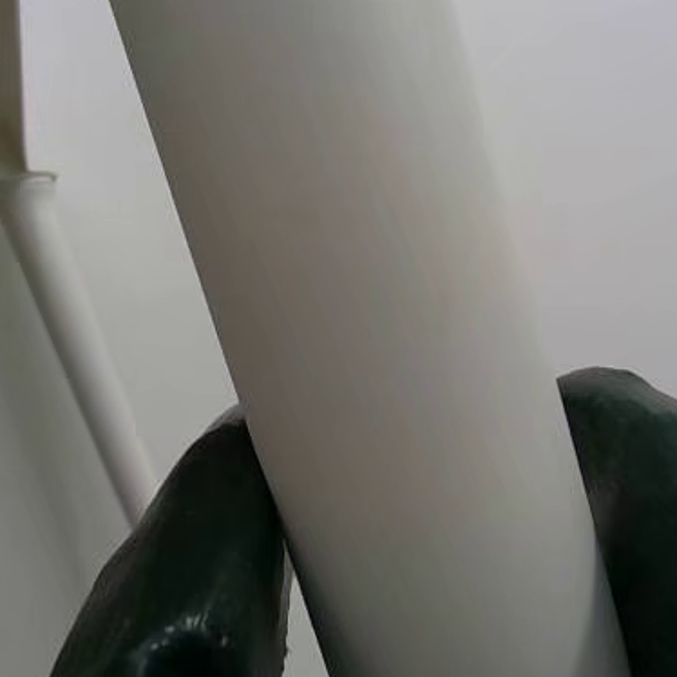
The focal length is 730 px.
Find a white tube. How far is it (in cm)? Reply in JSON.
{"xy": [292, 49], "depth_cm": 5.9}
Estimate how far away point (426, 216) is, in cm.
6.3
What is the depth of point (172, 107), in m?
0.065
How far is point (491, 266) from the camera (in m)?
0.066
